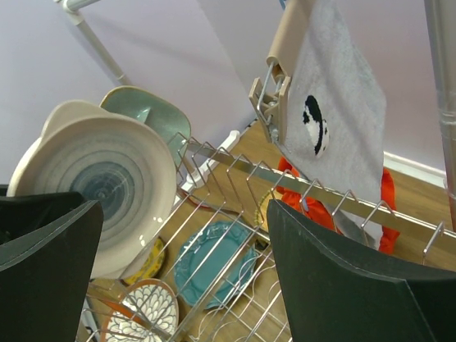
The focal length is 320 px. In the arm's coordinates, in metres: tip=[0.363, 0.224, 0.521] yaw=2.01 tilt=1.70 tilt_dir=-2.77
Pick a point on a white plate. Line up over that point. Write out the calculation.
White plate: pixel (93, 152)
Spot straight below the gripper: below the image
Error right in the image ≈ -0.124 m
Error up in the image ≈ 0.151 m
Image right, in the arm's axes = (cos(yaw), sin(yaw)) = (cos(2.01), sin(2.01)) = (-0.425, 0.905)
Image up, in the arm's axes = (-sin(yaw), cos(yaw)) = (-0.905, -0.425)
Move = error right × image right + error up × image up = -0.124 × (-0.425, 0.905) + 0.151 × (-0.905, -0.425) = (-0.084, -0.176) m
New position = tip + move = (0.363, 0.224) + (-0.084, -0.176) = (0.279, 0.048) m
Length of the move = √((-0.084)² + (-0.176)²) = 0.195 m
Lined up before the move (within 0.02 m)? 0.195 ≥ 0.02, so no
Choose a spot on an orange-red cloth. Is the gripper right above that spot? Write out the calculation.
Orange-red cloth: pixel (318, 213)
Spot straight below the gripper: below the image
Error right in the image ≈ 0.052 m
Error up in the image ≈ 0.125 m
Image right, in the arm's axes = (cos(yaw), sin(yaw)) = (cos(2.01), sin(2.01)) = (-0.425, 0.905)
Image up, in the arm's axes = (-sin(yaw), cos(yaw)) = (-0.905, -0.425)
Move = error right × image right + error up × image up = 0.052 × (-0.425, 0.905) + 0.125 × (-0.905, -0.425) = (-0.135, -0.006) m
New position = tip + move = (0.363, 0.224) + (-0.135, -0.006) = (0.228, 0.218) m
Length of the move = √((-0.135)² + (-0.006)²) = 0.135 m
Lined up (within 0.02 m)? 0.135 ≥ 0.02, so no
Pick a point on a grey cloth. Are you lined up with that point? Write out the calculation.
Grey cloth: pixel (333, 143)
Spot straight below the gripper: below the image
Error right in the image ≈ 0.094 m
Error up in the image ≈ 0.183 m
Image right, in the arm's axes = (cos(yaw), sin(yaw)) = (cos(2.01), sin(2.01)) = (-0.425, 0.905)
Image up, in the arm's axes = (-sin(yaw), cos(yaw)) = (-0.905, -0.425)
Move = error right × image right + error up × image up = 0.094 × (-0.425, 0.905) + 0.183 × (-0.905, -0.425) = (-0.206, 0.007) m
New position = tip + move = (0.363, 0.224) + (-0.206, 0.007) = (0.157, 0.231) m
Length of the move = √((-0.206)² + 0.007²) = 0.206 m
Lined up (within 0.02 m)? 0.206 ≥ 0.02, so no
